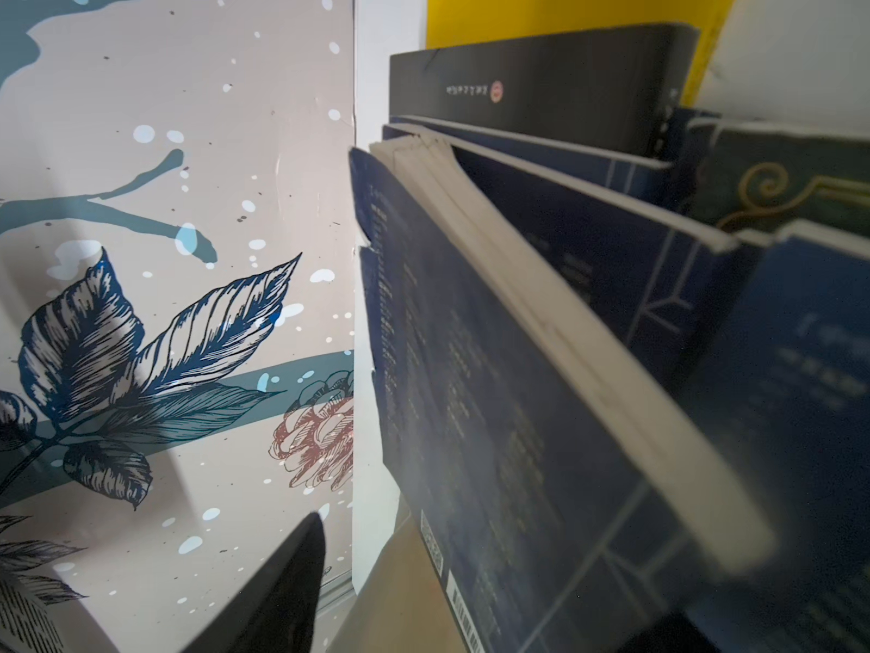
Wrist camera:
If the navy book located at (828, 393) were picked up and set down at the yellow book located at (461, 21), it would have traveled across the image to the left.
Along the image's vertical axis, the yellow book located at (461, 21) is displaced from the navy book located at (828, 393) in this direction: up.
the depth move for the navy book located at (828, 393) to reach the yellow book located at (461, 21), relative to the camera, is farther
